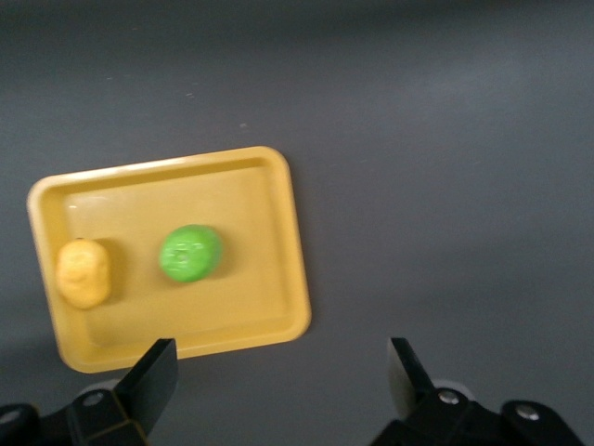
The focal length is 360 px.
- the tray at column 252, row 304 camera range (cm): 50.6
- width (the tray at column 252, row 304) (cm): 32.5
